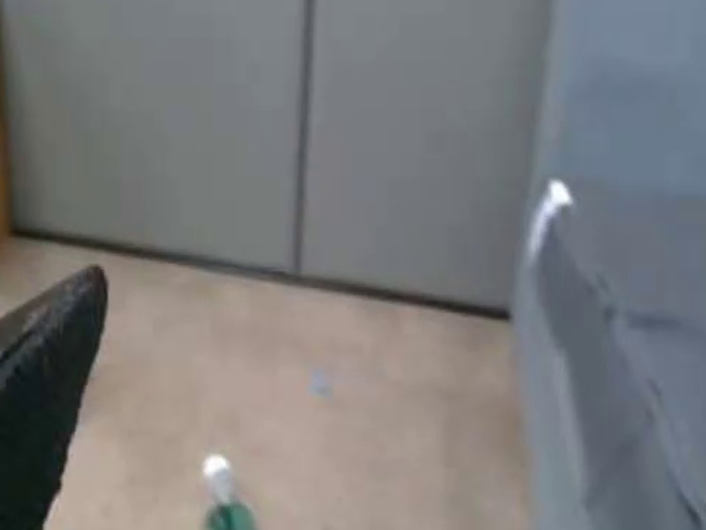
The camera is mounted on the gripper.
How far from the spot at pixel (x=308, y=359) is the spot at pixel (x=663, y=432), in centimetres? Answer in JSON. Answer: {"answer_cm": 71.0}
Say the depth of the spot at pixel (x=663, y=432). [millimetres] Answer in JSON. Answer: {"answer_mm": 504}
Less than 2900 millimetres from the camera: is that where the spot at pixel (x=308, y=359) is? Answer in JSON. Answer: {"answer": true}
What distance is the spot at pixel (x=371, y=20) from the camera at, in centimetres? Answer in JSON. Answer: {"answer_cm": 118.8}
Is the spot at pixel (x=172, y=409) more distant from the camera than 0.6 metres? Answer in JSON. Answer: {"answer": true}
